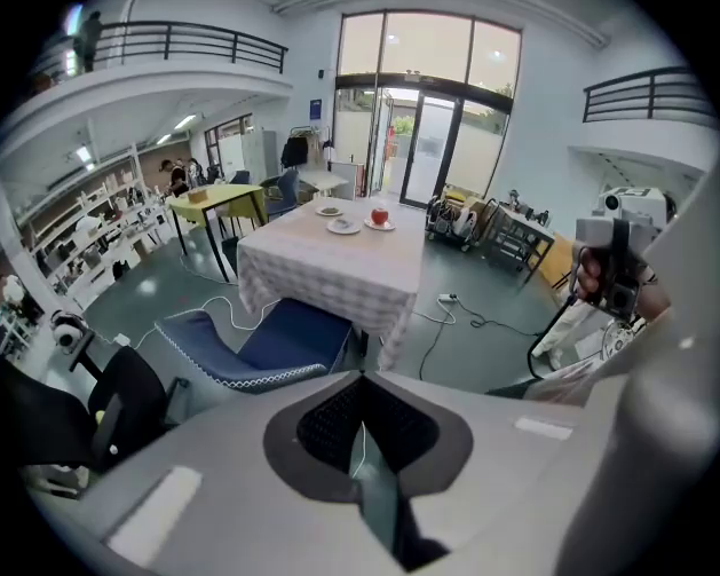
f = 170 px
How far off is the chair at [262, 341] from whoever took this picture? 25.9 in, roughly.
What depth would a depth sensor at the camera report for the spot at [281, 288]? About 30.9 in from the camera.
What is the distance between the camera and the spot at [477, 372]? Estimated at 41.4 in.
